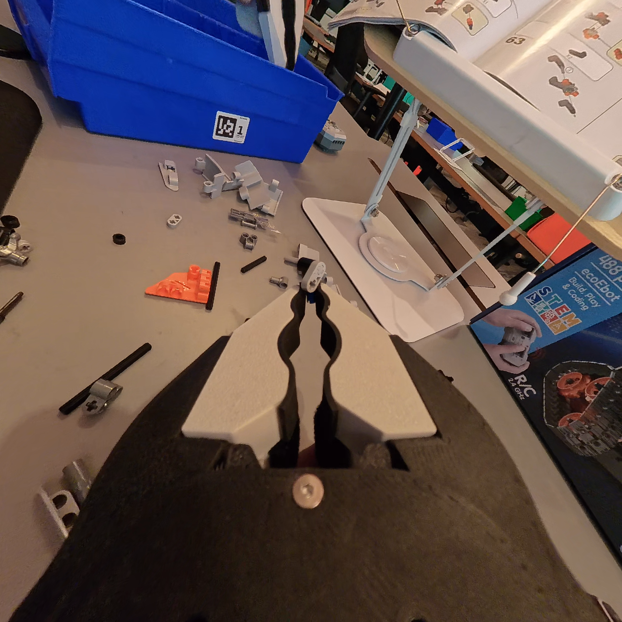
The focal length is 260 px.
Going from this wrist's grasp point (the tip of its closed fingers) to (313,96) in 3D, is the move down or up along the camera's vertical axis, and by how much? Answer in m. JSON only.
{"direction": "up", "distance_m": 0.243}

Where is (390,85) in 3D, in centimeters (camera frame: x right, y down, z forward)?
(77.5, -220.5, 255.4)

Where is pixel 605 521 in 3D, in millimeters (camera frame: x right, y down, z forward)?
(250, 178, 221)

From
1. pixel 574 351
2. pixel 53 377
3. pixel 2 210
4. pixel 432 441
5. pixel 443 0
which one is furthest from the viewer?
pixel 574 351

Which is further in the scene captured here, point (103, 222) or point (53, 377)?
point (103, 222)

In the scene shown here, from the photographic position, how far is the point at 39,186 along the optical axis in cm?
18.5

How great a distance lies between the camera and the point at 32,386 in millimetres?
123

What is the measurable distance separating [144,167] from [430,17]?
0.268 meters

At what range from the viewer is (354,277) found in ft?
0.940

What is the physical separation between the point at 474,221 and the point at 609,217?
5.786 ft

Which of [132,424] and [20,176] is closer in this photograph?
[132,424]

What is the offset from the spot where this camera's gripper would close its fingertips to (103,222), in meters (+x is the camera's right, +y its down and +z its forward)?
(-0.153, -0.050, 0.039)

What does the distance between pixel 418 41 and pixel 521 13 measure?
78mm

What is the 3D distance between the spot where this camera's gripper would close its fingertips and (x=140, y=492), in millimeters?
118

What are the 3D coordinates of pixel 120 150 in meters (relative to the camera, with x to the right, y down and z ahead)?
(-0.178, -0.150, 0.244)

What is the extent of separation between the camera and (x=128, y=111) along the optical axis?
0.241 metres

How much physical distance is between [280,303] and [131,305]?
113 millimetres

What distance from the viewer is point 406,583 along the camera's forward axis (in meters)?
0.039

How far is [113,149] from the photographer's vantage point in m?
0.240

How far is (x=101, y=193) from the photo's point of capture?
0.205m

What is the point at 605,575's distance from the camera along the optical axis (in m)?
0.202

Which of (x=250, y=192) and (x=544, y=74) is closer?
(x=544, y=74)

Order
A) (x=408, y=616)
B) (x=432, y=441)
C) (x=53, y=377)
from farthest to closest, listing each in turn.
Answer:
1. (x=53, y=377)
2. (x=432, y=441)
3. (x=408, y=616)

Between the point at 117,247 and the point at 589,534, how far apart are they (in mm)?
440

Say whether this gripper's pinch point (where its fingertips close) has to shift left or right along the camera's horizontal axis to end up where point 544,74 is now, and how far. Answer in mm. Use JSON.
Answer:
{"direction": "right", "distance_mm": 163}

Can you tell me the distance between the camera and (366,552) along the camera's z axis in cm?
4.2

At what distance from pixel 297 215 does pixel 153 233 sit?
0.164 meters
